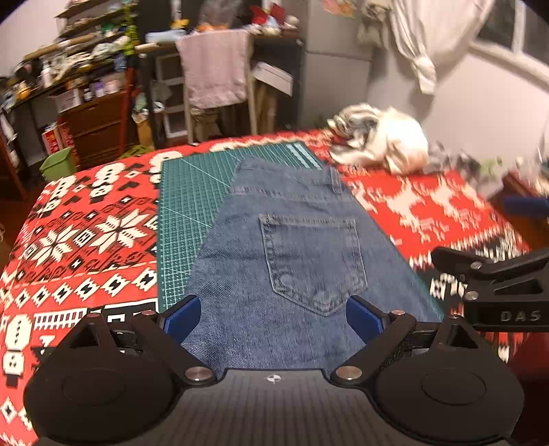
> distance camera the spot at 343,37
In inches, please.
47.2
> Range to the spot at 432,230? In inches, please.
13.7
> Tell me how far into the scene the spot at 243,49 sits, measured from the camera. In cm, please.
88.8
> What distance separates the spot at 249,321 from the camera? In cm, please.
23.2
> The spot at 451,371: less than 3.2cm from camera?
no
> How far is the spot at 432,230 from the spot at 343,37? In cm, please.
153.3
